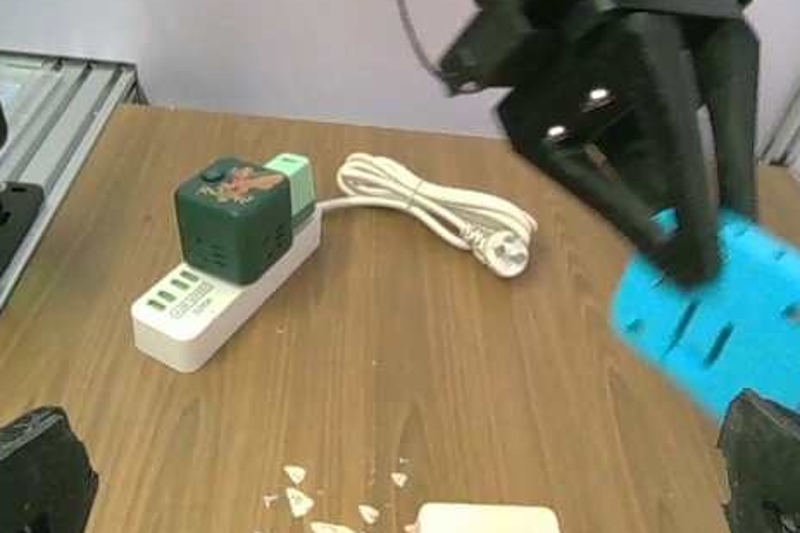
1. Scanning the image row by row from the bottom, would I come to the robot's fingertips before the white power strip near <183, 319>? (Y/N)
Y.
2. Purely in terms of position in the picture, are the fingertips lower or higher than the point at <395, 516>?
The fingertips are higher in the picture.
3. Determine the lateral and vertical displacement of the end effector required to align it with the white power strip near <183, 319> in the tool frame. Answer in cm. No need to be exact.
Move the gripper 13 centimetres to the left and 17 centimetres down.
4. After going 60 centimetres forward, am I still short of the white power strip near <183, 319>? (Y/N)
N
